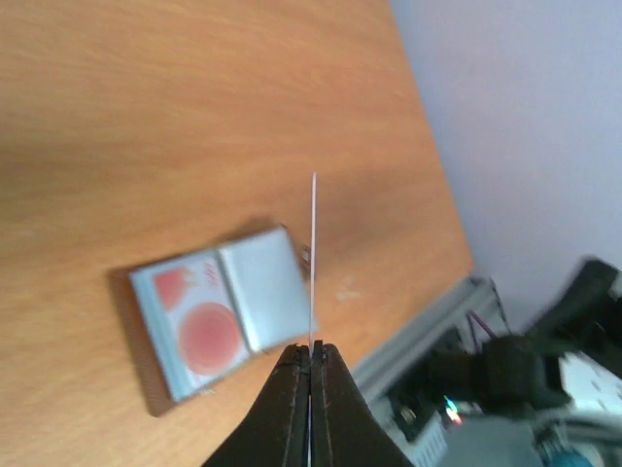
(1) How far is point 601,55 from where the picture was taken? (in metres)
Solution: About 0.559 metres from the camera.
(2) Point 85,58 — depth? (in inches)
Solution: Its depth is about 11.1 inches.
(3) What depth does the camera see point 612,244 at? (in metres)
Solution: I'd say 0.596 metres.
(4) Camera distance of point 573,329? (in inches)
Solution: Roughly 9.9 inches.
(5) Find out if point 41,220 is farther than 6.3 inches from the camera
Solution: yes
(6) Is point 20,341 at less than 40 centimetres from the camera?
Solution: yes
